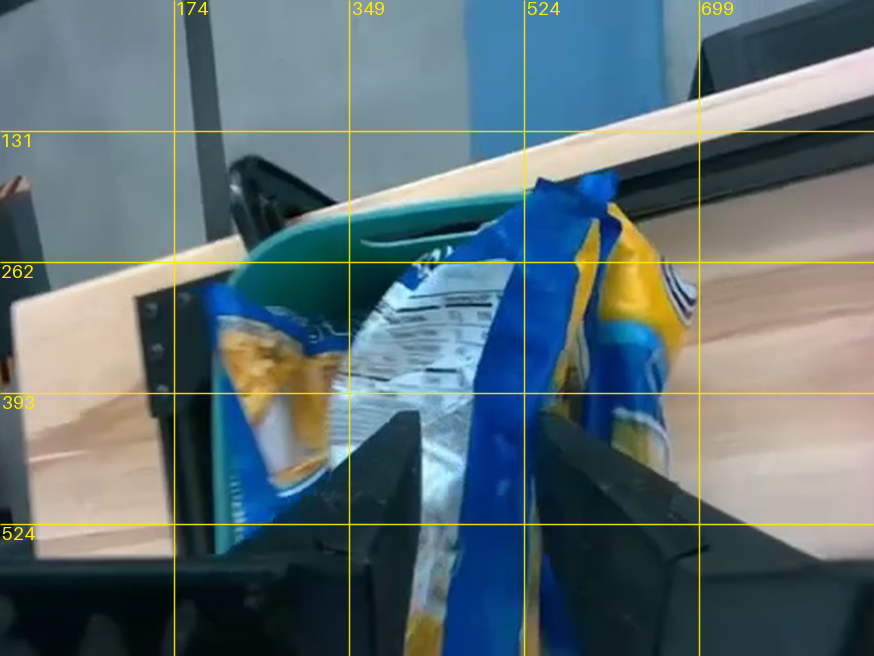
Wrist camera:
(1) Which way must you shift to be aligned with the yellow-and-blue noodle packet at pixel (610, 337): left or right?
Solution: I'm going with right.
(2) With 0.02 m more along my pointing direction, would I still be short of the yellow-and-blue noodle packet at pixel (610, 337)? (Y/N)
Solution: Y
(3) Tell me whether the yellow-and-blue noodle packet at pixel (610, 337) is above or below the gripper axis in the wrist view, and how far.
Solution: I'd say 0.008 m up.
